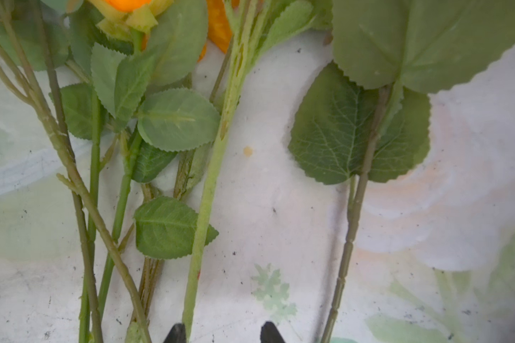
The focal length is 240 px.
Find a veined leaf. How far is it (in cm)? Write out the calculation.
Pixel: (165, 218)
Edge pixels: (159, 258), (168, 197)
Apparent span = √((168 - 159)² + (258 - 197)²) = 62 px
Actual span ≈ 3.2 cm
Distance from the camera = focal length × actual span / apparent span = 240 × 3.2 / 62 = 12.4 cm
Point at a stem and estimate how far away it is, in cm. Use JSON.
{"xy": [389, 102], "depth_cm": 12.3}
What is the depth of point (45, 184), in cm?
16.6
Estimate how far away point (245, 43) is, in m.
0.13
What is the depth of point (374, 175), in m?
0.13
